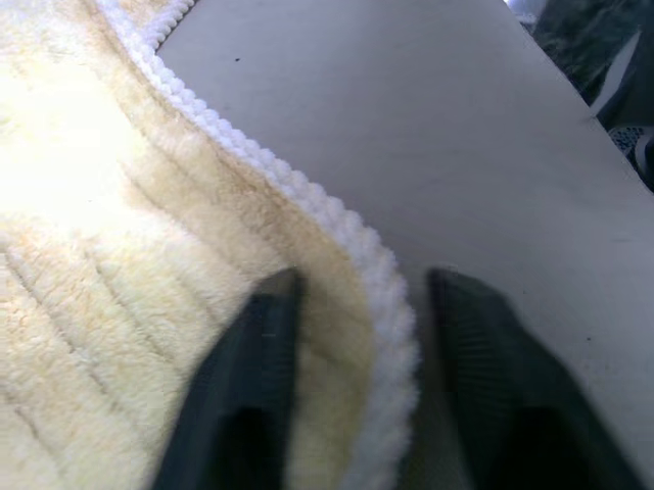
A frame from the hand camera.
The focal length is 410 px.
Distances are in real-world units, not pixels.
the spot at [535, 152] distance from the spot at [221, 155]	10.5cm
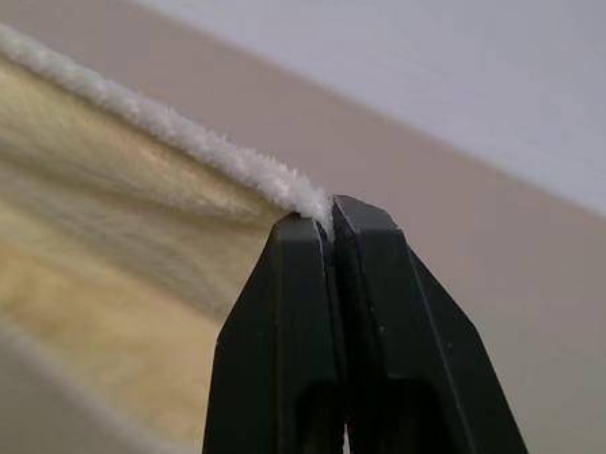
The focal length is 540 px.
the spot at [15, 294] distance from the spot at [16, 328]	1.4cm
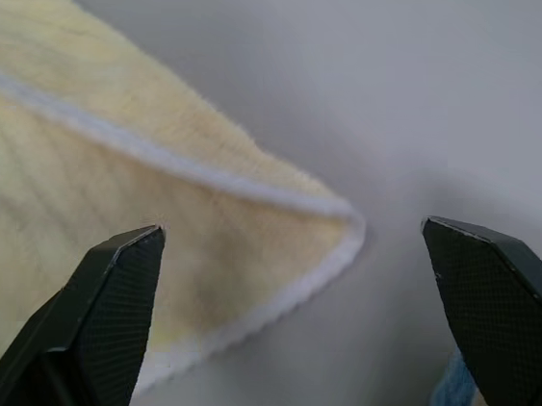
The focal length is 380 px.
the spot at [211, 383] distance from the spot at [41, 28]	16.4cm
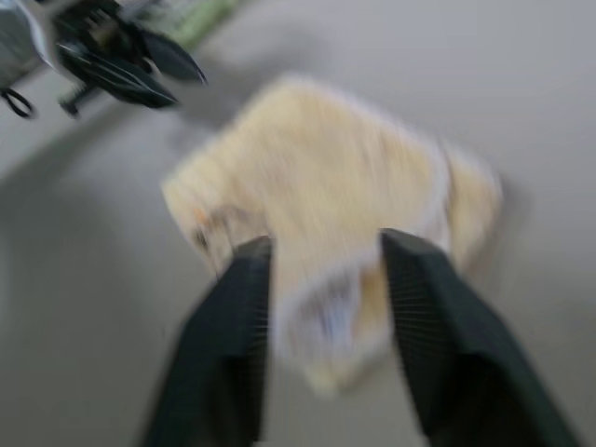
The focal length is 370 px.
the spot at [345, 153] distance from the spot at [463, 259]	8.8cm
